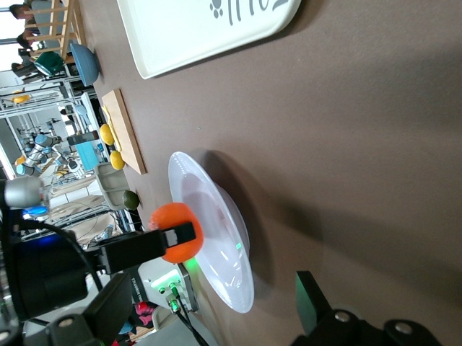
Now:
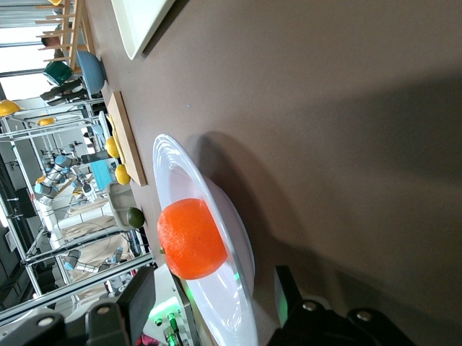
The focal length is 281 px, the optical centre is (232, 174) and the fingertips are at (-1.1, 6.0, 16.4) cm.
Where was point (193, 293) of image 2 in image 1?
[197, 260]
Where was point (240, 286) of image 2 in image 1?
[240, 255]
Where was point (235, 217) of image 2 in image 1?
[236, 210]
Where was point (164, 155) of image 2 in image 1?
[180, 166]
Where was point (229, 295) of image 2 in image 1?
[230, 265]
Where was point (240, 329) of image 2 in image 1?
[241, 287]
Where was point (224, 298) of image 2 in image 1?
[226, 267]
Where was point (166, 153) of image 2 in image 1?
[182, 164]
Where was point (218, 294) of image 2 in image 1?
[220, 263]
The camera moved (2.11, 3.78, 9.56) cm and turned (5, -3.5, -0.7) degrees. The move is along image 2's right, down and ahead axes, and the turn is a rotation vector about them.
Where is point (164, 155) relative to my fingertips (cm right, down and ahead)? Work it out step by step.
In image 1: (180, 166)
Lens distortion: small
With the camera's turn undone = (180, 166) rotated by (-5, 3.5, 0.7) degrees = (197, 190)
Parallax in y = 190 - 155 = 35 px
Pixels from centre = 190 - 174 = 16 px
Depth = (focal length * move down - pixels from centre * move ahead) / parallax = (281 * 3.78 - 16 * 9.56) / 35 = (1062.18 - 152.96) / 35 = 909.22 / 35 = 26.0 cm
Right of the camera = (x - centre x) * depth / focal length = (164 - 232) * 26.0 / 281 = -6.3 cm
Down from the camera = (y - centre y) * depth / focal length = (155 - 174) * 26.0 / 281 = -1.8 cm
From the fingertips = (right, down, depth) - fingertips = (-6.3, -1.8, 26.0) - (-1.1, 6.0, 16.4) = (-5.2, -7.8, 9.6) cm
Would the fingertips close on that exact spot? no
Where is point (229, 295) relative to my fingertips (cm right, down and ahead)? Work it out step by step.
In image 1: (230, 265)
Lens distortion: small
With the camera's turn undone = (230, 265) rotated by (-5, 3.5, 0.7) degrees = (246, 293)
Parallax in x = 246 - 229 = 17 px
Pixels from centre = 246 - 232 = 14 px
Depth = (focal length * move right - pixels from centre * move ahead) / parallax = (281 * 2.11 - 14 * 9.56) / 17 = (592.91 - 133.84) / 17 = 459.07 / 17 = 27.0 cm
Right of the camera: about -0.3 cm
Down from the camera: about 11.8 cm
From the fingertips = (right, down, depth) - fingertips = (-0.3, 11.8, 27.0) - (-1.1, 6.0, 16.4) = (0.8, 5.8, 10.6) cm
Would the fingertips close on that exact spot? no
